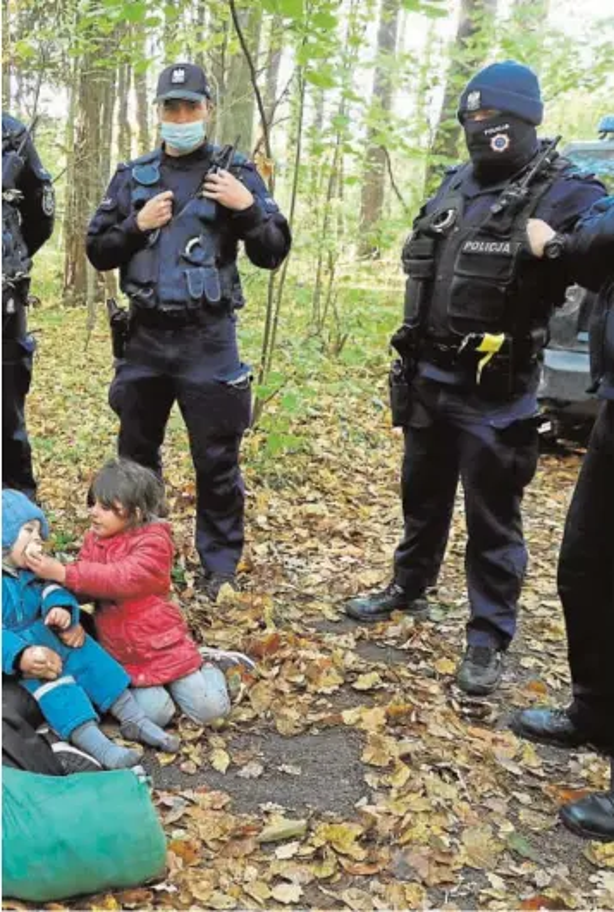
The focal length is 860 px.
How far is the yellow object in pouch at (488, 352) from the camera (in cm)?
350.2
